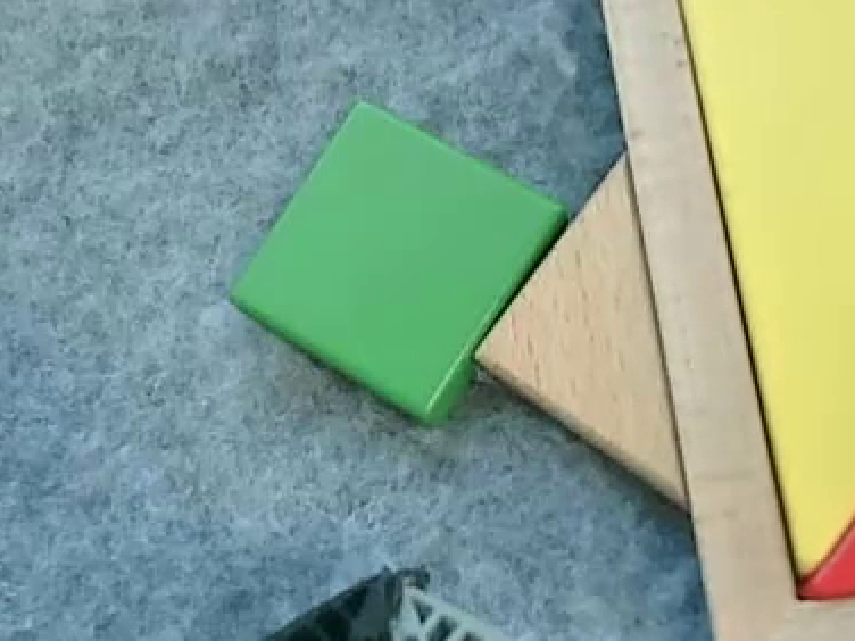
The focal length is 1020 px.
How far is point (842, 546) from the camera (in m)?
0.120
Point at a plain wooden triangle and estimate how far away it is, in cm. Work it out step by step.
Pixel: (574, 342)
Edges: (478, 361), (655, 330)
Size in the image = sqrt((655 - 478)^2 + (361 - 330)^2) = 180 px
Real size ≈ 2.3 cm
Depth = focal length * real size / size in the image = 1020 * 2.3 / 180 = 13.0 cm
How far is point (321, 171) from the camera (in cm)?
14.6
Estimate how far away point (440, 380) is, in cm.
13.6
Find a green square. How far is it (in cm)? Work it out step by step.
Pixel: (403, 246)
Edges: (332, 367), (461, 152)
Size in the image = sqrt((461 - 332)^2 + (367 - 152)^2) = 251 px
Real size ≈ 3.4 cm
Depth = focal length * real size / size in the image = 1020 * 3.4 / 251 = 13.8 cm
